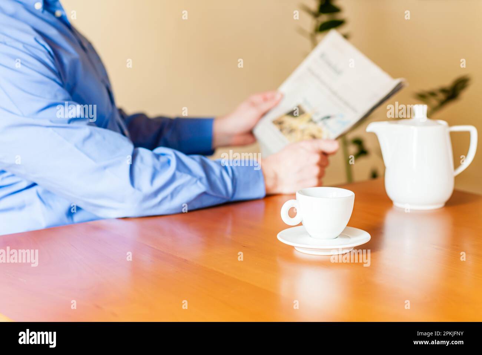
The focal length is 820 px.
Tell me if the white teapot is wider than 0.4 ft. yep
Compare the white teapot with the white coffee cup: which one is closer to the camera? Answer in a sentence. The white coffee cup is in front.
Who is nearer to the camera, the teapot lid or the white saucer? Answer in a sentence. That's the white saucer.
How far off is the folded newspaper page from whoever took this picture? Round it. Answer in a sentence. It's 5 ft away.
